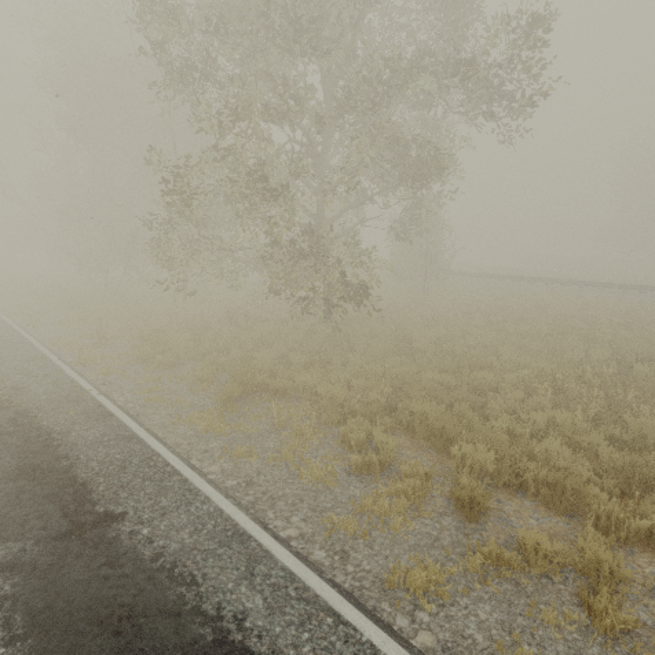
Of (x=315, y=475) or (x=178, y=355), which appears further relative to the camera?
(x=178, y=355)

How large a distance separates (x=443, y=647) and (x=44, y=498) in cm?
516

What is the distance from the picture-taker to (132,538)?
17.1 ft

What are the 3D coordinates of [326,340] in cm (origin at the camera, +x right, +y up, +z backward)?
(-1, -41, -1400)

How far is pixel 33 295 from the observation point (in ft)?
79.0

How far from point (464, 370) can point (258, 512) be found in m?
6.32

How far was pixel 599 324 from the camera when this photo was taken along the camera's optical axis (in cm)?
1692

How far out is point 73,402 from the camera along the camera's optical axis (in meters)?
9.23

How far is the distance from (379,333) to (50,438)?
35.7ft

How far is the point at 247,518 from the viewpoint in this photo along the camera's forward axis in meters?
5.71

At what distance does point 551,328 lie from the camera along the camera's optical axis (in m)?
16.4

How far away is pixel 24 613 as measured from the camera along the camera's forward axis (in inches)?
164

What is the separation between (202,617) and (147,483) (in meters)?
2.63

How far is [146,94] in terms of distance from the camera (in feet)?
80.0

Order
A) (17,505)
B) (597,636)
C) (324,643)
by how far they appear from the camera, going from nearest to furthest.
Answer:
(324,643)
(597,636)
(17,505)

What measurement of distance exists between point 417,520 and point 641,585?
8.15 ft

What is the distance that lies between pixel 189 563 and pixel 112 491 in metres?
1.94

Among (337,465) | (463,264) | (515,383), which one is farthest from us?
(463,264)

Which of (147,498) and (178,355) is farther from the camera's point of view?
(178,355)

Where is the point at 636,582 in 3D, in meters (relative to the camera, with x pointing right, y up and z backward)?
(3.41, -2.81, -4.93)

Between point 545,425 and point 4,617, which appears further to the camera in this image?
point 545,425

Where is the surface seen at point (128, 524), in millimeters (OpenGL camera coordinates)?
(-2416, -2399, -5455)

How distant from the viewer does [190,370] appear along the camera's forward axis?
1194cm
